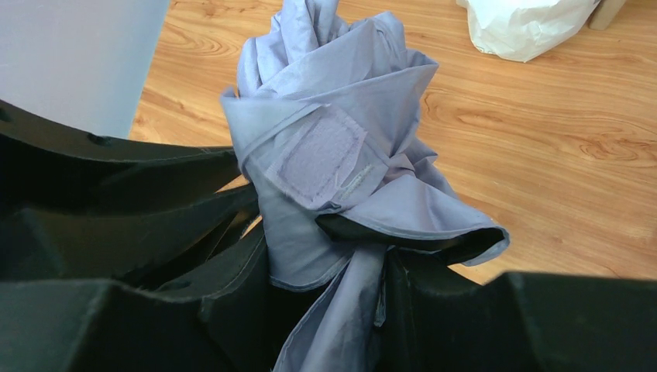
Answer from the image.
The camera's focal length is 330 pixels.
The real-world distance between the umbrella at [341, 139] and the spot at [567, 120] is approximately 35.6 cm.
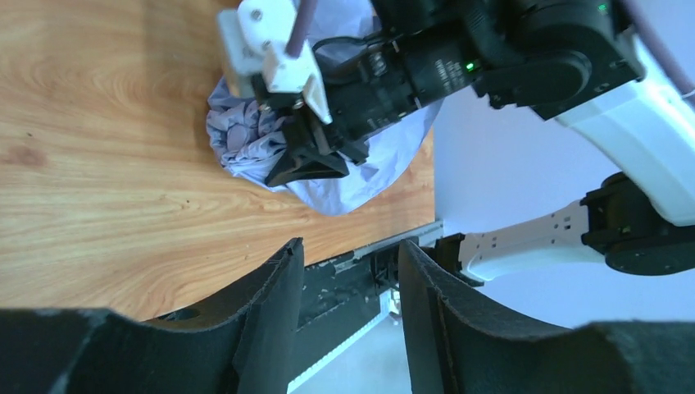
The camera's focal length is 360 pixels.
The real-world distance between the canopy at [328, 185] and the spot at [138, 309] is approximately 18.1 cm.
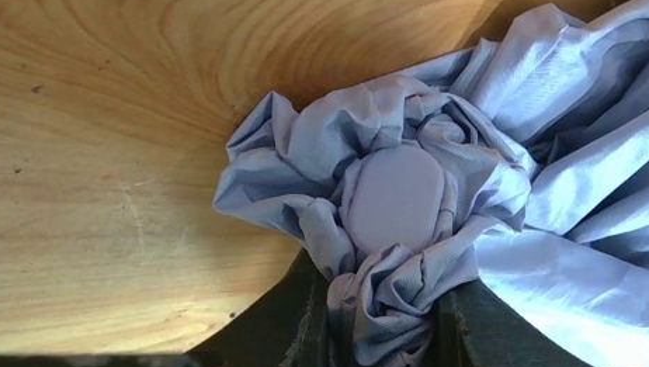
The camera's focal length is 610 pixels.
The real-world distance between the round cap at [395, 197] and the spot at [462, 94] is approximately 3.8 cm.
